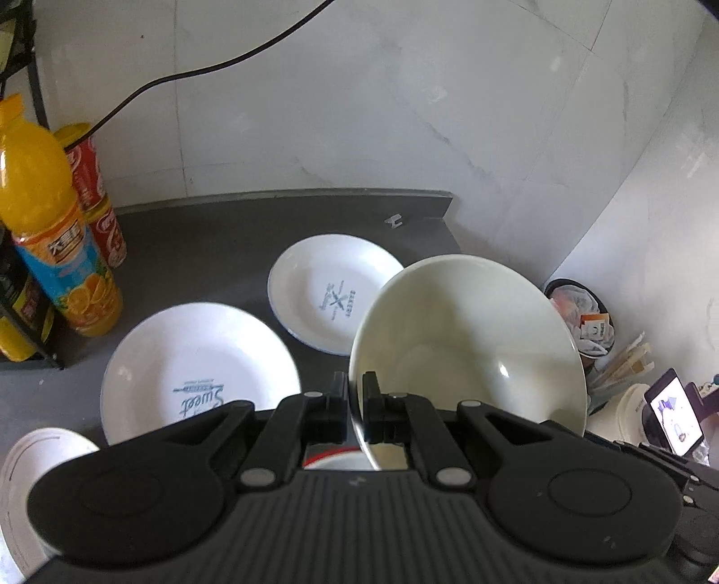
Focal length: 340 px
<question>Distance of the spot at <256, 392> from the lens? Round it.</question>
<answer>31 cm</answer>
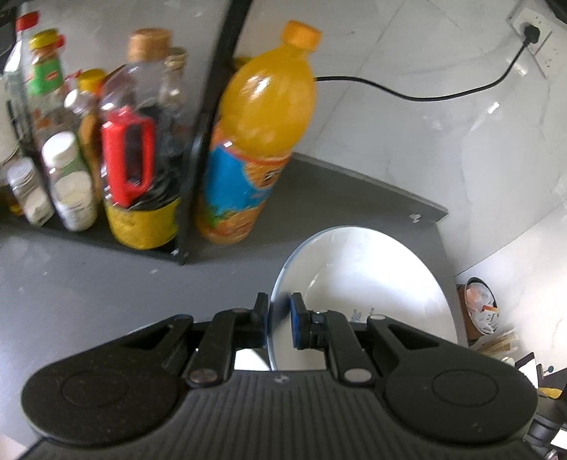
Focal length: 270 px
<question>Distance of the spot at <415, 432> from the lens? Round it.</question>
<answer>4 cm</answer>
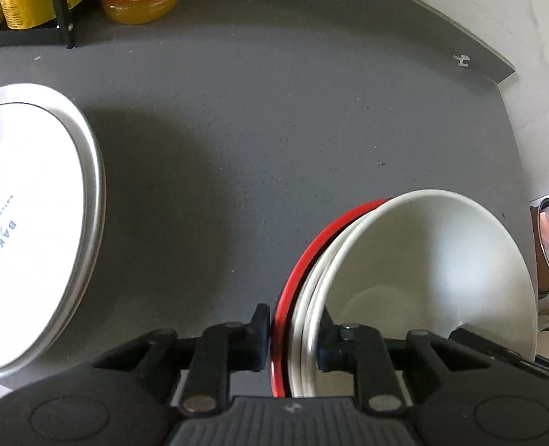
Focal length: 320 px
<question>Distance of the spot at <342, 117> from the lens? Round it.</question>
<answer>27 cm</answer>
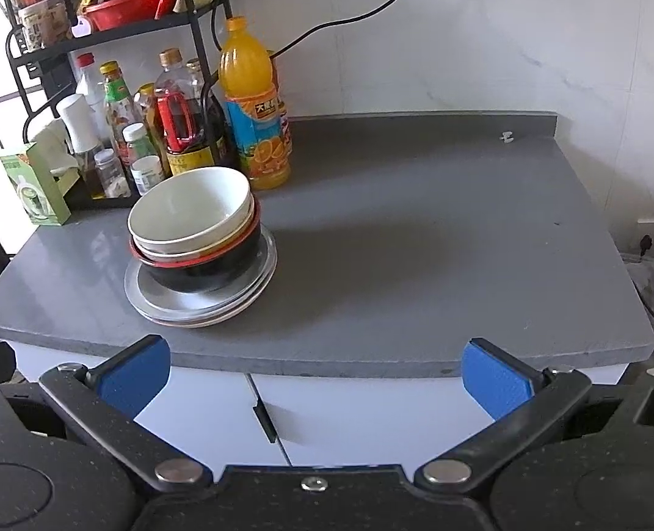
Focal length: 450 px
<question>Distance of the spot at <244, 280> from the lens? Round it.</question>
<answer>50 cm</answer>
